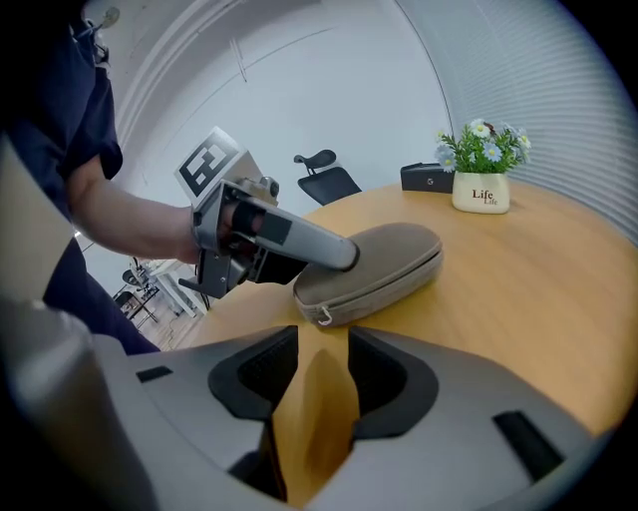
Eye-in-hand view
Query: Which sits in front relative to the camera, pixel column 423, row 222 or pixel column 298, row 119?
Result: pixel column 423, row 222
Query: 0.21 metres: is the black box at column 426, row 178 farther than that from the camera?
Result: yes
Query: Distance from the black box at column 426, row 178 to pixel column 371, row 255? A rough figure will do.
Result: 0.45 metres
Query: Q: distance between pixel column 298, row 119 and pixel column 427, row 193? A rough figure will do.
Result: 1.20 metres
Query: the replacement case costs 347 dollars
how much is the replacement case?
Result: 347 dollars
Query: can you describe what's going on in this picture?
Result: someone in dark clothes is using a hand-held gripper on a zippered case that's lying on a round wooden table. a pot of flowers and a dark box sit further back, with an office chair behind the table. the jaws of another gripper are in the foreground.
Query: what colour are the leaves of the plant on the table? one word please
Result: green
